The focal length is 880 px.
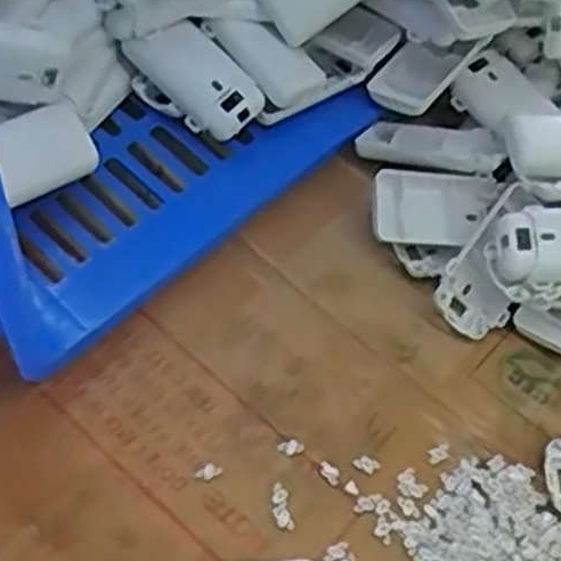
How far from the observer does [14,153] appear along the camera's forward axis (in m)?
0.49

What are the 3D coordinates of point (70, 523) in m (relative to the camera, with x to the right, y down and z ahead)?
(-0.111, 0.129, 0.455)

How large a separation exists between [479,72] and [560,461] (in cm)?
25.6

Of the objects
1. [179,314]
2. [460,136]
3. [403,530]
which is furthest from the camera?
[460,136]

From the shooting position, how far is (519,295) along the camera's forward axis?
0.51 metres

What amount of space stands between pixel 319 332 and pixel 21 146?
0.20 meters

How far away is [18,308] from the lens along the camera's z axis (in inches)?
15.97

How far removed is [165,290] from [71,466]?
0.12 meters

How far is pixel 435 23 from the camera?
0.56m

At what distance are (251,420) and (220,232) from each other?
0.12 m

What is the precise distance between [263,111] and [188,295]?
0.12 m

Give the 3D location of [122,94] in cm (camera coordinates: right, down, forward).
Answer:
(-10.1, -11.9, 56.6)

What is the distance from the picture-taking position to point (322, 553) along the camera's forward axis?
459 mm

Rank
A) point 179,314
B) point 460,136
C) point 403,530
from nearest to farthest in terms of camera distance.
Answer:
1. point 403,530
2. point 179,314
3. point 460,136

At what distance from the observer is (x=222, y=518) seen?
468mm

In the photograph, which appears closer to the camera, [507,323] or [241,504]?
[241,504]

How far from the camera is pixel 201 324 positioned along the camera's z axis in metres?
0.52

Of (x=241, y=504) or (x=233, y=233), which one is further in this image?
(x=233, y=233)

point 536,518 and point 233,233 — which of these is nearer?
point 536,518

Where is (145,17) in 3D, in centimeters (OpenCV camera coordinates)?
(-8.2, -15.8, 53.4)

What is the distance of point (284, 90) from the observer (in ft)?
1.80

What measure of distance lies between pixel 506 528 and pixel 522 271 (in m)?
0.14

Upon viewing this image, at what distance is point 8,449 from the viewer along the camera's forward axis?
1.545 feet
